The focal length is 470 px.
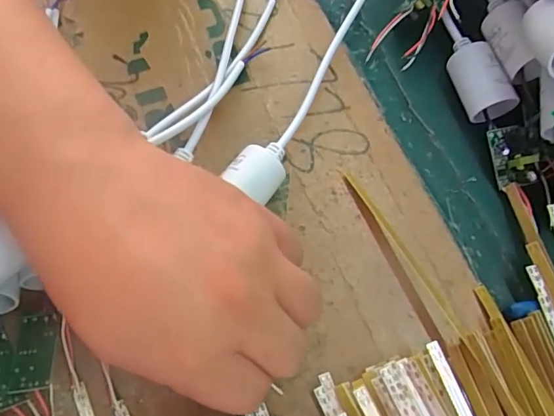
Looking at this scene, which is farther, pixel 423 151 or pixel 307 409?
pixel 423 151

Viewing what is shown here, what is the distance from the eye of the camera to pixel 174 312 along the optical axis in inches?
6.12

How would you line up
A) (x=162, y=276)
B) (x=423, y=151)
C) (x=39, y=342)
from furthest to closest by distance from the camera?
1. (x=423, y=151)
2. (x=39, y=342)
3. (x=162, y=276)

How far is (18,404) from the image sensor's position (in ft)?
0.714

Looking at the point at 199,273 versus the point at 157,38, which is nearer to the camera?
the point at 199,273

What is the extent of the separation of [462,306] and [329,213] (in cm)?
8.7

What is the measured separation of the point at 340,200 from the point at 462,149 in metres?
0.086

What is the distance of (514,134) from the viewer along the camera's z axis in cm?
27.5

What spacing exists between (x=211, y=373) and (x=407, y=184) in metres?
0.170

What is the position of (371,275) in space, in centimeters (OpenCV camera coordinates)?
(5.2, 3.7, 25.7)

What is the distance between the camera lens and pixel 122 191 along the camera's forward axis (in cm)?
16.6

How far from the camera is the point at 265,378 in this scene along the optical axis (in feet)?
0.589

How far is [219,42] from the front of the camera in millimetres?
313

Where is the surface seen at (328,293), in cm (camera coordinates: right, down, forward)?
(2.8, 4.6, 25.3)

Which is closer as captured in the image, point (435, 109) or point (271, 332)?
point (271, 332)

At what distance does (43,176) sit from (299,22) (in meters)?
0.216

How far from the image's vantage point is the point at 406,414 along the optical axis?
205 mm

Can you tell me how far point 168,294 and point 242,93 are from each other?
0.176m

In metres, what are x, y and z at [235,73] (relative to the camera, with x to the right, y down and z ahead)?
(-0.026, -0.083, 0.290)

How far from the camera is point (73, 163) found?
0.165 metres

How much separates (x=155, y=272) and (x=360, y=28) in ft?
0.787

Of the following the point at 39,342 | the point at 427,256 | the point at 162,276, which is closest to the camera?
the point at 162,276

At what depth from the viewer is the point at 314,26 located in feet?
1.038
